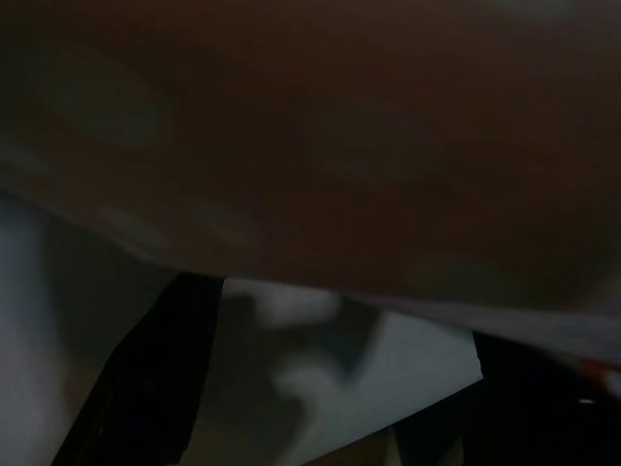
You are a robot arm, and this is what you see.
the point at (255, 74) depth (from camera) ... 5.8 centimetres
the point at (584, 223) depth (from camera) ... 6.4 centimetres
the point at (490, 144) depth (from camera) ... 6.1 centimetres
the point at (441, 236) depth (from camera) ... 6.8 centimetres
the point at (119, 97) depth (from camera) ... 6.0 centimetres
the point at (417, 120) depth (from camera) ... 6.1 centimetres
